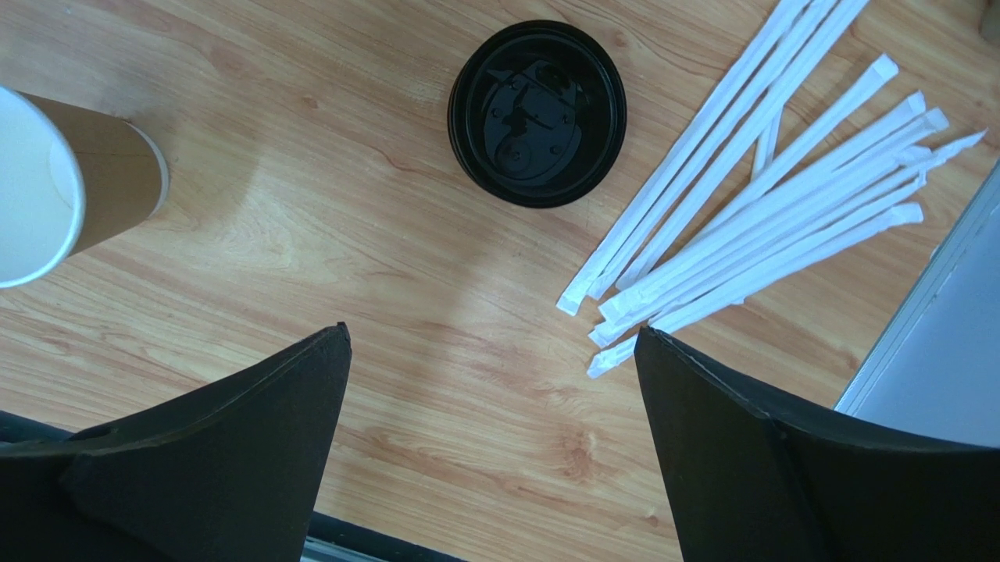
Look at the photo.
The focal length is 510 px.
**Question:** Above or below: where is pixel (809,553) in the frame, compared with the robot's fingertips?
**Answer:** Below.

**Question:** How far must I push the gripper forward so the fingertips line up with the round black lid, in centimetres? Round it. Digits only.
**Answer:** 16

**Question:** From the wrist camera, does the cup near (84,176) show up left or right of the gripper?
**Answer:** left

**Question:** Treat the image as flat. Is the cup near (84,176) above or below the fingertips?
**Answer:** Above.

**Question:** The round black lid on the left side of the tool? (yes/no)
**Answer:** No.

